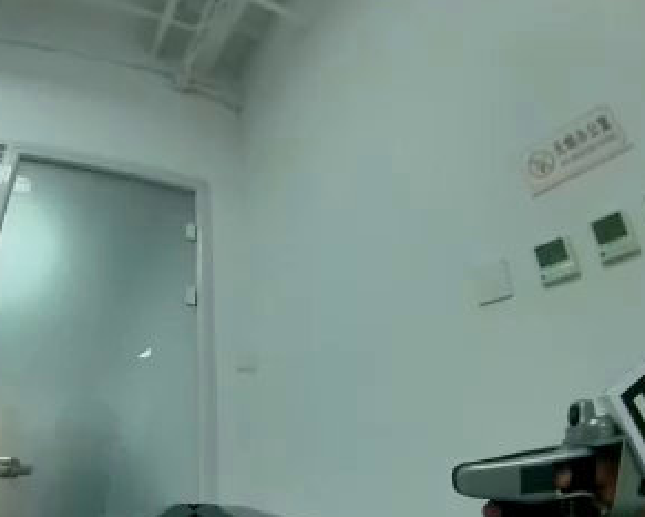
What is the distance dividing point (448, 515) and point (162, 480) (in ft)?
3.257

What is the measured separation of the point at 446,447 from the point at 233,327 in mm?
1004

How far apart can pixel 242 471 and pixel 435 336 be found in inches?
37.28

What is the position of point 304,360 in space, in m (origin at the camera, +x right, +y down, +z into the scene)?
(-0.052, 0.372, 1.229)

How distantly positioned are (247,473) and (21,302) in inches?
46.21

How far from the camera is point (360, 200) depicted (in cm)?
124.7

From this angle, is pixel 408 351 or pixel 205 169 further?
pixel 205 169

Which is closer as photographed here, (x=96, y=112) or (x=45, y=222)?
(x=45, y=222)

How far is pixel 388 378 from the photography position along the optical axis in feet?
3.169

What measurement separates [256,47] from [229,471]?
8.485 feet

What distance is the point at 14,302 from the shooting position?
2.812 ft

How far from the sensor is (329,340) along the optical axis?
46.34 inches

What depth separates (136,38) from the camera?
1.927 m

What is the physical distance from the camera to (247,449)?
1.251m

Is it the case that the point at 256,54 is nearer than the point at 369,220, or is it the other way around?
the point at 369,220

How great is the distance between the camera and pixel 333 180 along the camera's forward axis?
1.379 meters

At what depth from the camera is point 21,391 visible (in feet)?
2.466

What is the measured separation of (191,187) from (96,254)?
0.648 metres

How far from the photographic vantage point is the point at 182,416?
1158mm

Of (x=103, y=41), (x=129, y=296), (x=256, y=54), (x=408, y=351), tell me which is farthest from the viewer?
(x=256, y=54)

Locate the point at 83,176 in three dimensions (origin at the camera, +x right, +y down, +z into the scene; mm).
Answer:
(-1030, -439, 1281)

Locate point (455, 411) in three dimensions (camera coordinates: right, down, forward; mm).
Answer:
(344, 347, 799)

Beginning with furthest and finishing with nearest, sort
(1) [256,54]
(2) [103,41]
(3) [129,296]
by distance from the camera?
(1) [256,54] → (2) [103,41] → (3) [129,296]
